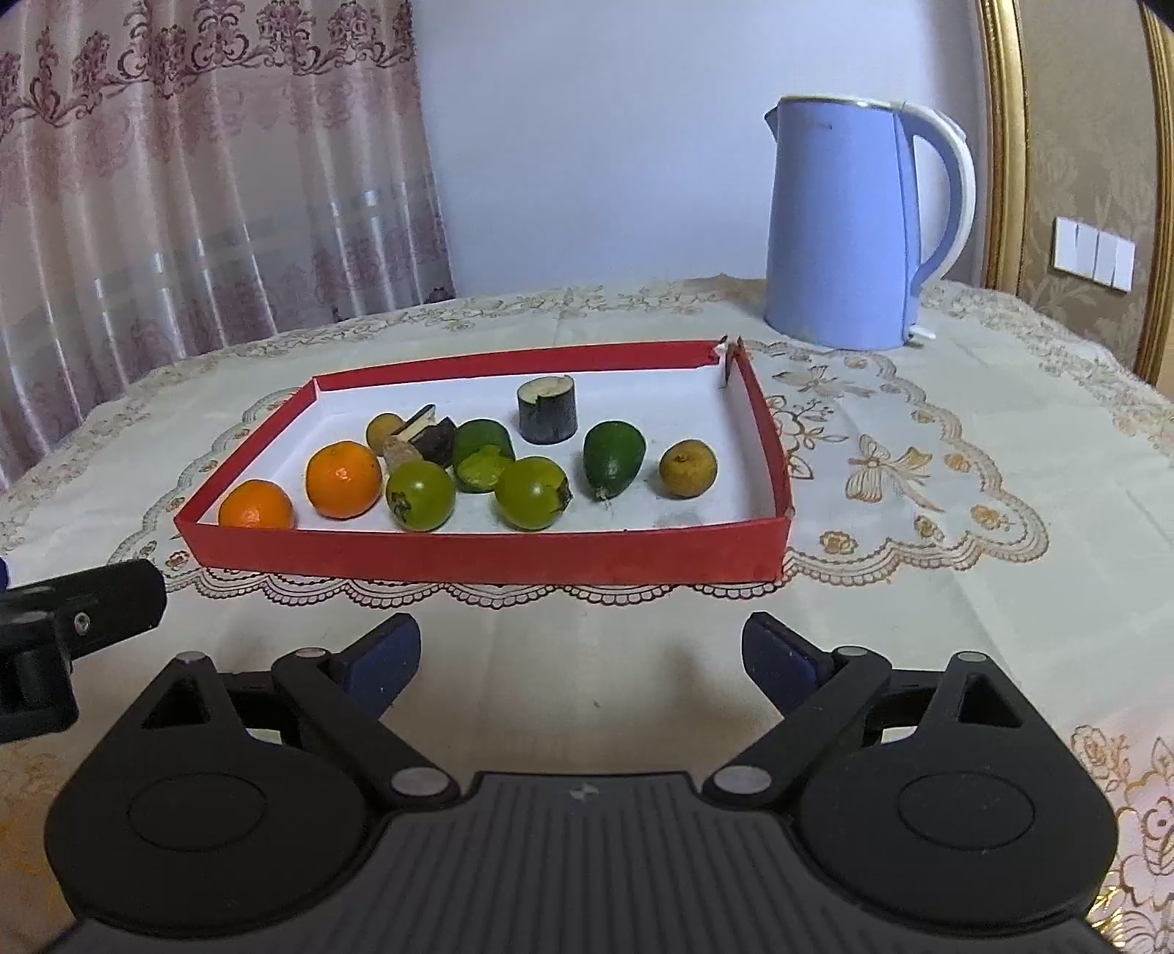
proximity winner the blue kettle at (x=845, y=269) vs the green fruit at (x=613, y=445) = green fruit
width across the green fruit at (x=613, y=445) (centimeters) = 3.0
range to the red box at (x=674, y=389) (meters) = 0.359
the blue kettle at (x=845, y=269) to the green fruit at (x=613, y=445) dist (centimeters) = 29.6
